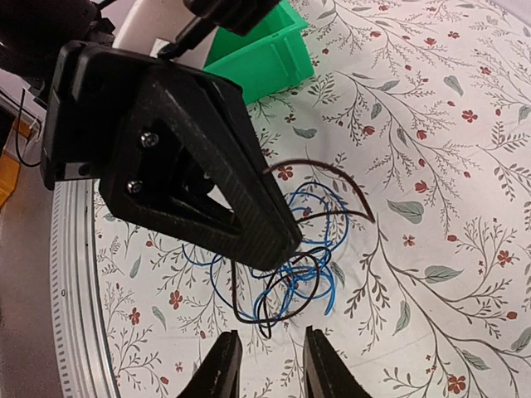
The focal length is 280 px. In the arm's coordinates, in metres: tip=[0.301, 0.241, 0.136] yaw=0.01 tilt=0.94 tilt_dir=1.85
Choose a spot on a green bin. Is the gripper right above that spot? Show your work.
Green bin: pixel (268, 61)
Spot straight below the gripper: (326, 330)
Error right in the image ≈ -0.023 m
Error up in the image ≈ 0.259 m
Image right, in the arm's axes = (cos(yaw), sin(yaw)) = (cos(0.01), sin(0.01)) = (1.000, 0.010)
Image up, in the arm's axes = (-sin(yaw), cos(yaw)) = (-0.010, 1.000)
Move = error right × image right + error up × image up = -0.023 × (1.000, 0.010) + 0.259 × (-0.010, 1.000) = (-0.026, 0.259) m
New position = tip + move = (0.301, 0.241) + (-0.026, 0.259) = (0.275, 0.500) m
Distance to move = √((-0.026)² + 0.259²) = 0.260 m
Lined up (within 0.02 m)? 0.260 ≥ 0.02, so no
